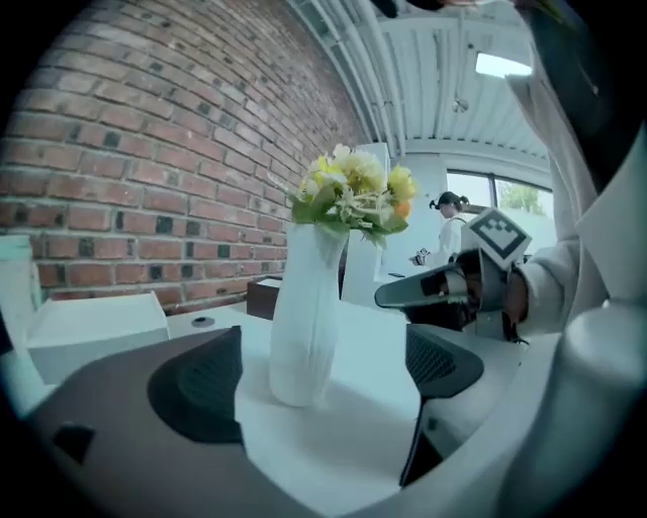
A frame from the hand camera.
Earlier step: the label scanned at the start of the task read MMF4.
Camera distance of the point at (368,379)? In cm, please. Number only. 22.6
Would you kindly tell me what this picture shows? A wide-angle camera view shows a white vase with yellow and white flowers between dark gripper jaws on a white table, with a brick wall to the left and a person in the background.
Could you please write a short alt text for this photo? A white vase of flowers stands on a white table beside a brick wall, seen through a wide-angle gripper camera.
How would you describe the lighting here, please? Bright, with dark corners around the edges.
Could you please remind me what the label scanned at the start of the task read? The scanned label read MMF4.
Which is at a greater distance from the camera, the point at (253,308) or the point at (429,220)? point at (429,220)
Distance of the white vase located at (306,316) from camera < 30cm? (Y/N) Y
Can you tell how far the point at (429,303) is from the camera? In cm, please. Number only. 14.1
